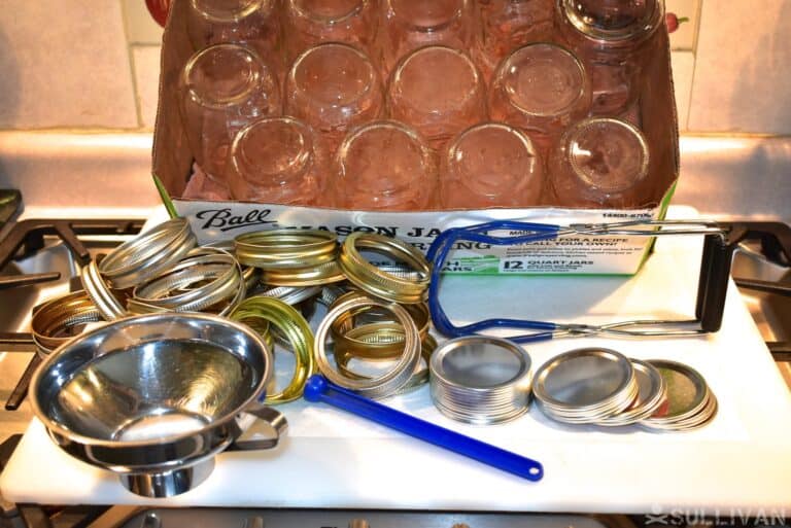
Query: Estimate depth: the glass mason jar @ (224, 101).
Result: approx. 100.0 centimeters
Query: At what distance from the camera does the stack of canning lids @ (622, 391) appear?
Result: approx. 85.1 centimeters
Query: is the point at (203, 387) closer than 100 centimeters to the camera
(Y/N)
Result: Y
Query: So how far away from us is the silver canning ring @ (193, 284) in this picture?
Result: approx. 96.5 centimeters
Query: Tell me how far into the scene the blue plastic handle @ (420, 429) sits, measured from the camera.
Result: approx. 84.7 centimeters
Query: Give me the depth of the gold canning ring @ (290, 333).
Result: approx. 90.0 centimeters
Query: Kindly provide the distance between the point at (457, 90) and the blue plastic handle @ (420, 429).
Result: approx. 28.2 centimeters
